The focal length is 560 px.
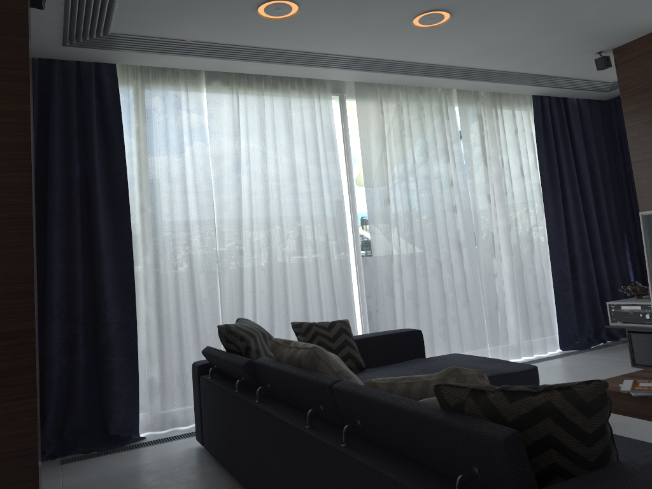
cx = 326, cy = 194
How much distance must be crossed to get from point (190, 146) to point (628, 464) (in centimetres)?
353

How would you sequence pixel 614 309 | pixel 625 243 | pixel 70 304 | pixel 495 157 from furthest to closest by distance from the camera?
pixel 625 243, pixel 495 157, pixel 614 309, pixel 70 304

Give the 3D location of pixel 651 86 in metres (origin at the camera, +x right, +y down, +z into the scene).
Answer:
(2.50, -0.82, 4.31)

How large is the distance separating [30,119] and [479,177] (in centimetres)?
408

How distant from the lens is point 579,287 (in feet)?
18.5

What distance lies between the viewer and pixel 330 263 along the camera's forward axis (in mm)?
4501

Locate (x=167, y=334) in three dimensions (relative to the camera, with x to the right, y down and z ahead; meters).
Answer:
(-1.11, 0.98, 3.94)

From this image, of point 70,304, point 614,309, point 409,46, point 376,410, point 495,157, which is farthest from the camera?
point 495,157

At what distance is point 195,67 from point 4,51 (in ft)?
6.61

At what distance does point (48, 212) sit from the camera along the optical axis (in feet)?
11.9

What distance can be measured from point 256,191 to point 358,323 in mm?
1398

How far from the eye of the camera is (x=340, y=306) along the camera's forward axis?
455cm

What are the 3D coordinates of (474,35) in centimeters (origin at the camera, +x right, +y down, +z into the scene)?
(106, -114, 404)

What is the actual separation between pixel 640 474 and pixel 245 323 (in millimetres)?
2415

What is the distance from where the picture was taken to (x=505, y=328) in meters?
5.15

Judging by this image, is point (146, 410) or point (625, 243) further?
point (625, 243)

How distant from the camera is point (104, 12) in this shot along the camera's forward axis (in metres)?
3.20

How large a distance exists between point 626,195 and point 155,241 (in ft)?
16.0

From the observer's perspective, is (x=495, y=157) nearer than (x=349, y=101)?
No

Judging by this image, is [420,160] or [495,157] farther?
[495,157]

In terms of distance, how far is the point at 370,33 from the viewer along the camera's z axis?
384cm

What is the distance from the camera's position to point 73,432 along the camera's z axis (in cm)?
354

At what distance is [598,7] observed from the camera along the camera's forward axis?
12.4 ft
